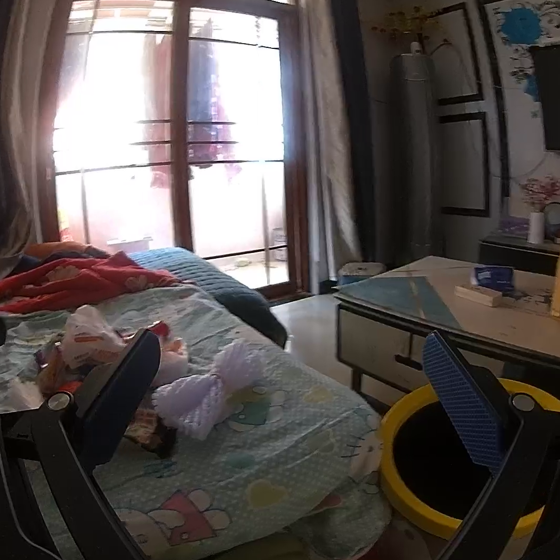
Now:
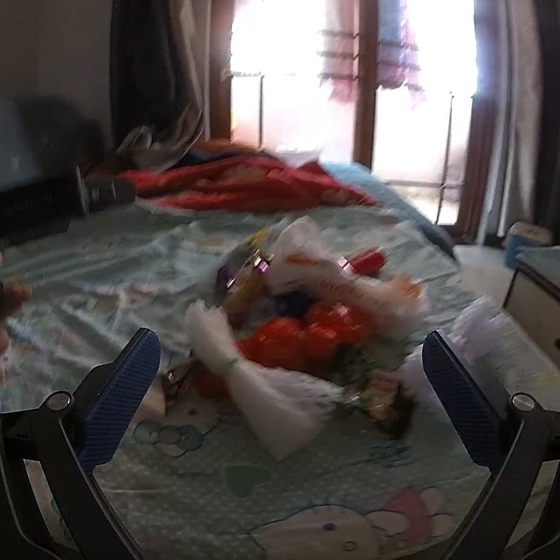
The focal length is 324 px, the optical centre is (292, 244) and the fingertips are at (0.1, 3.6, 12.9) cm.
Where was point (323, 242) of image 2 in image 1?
[109, 321]
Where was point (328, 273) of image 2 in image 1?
[105, 344]
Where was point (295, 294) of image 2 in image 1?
[86, 365]
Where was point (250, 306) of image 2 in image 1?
[56, 379]
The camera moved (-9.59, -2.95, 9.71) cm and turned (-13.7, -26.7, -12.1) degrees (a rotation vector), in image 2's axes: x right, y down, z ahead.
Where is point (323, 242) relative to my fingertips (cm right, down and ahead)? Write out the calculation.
Same point in image 1: (109, 321)
Lens distortion: too large to triangulate
Estimated depth: about 34.2 cm
Right of the camera = (x - centre x) * depth / focal length = (323 - 292) * 34.2 / 324 = 3.3 cm
Down from the camera = (y - centre y) * depth / focal length = (242 - 244) * 34.2 / 324 = -0.2 cm
From the fingertips = (right, down, depth) - fingertips = (3.3, -0.2, 34.2) - (0.1, 3.6, 12.9) = (3.2, -3.8, 21.3) cm
Between the fingers? no
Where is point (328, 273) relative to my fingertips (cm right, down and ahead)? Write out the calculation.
Same point in image 1: (105, 344)
Lens distortion: too large to triangulate
Estimated depth: about 30.8 cm
Right of the camera = (x - centre x) * depth / focal length = (328 - 292) * 30.8 / 324 = 3.4 cm
Down from the camera = (y - centre y) * depth / focal length = (273 - 244) * 30.8 / 324 = 2.8 cm
From the fingertips = (right, down, depth) - fingertips = (3.4, 2.8, 30.8) - (0.1, 3.6, 12.9) = (3.3, -0.8, 17.9) cm
Between the fingers? no
